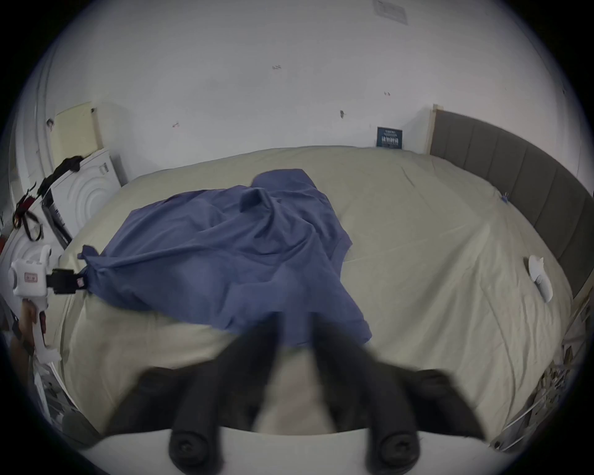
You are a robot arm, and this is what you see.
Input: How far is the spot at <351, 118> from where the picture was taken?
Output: approx. 79.9 cm
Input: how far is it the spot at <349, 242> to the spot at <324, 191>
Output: approx. 18.6 cm
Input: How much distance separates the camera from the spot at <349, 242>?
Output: approx. 26.5 cm
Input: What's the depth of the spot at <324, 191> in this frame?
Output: approx. 40.7 cm
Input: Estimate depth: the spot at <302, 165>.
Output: approx. 56.9 cm
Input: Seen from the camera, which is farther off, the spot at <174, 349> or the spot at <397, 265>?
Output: the spot at <397, 265>
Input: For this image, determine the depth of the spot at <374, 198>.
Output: approx. 37.3 cm
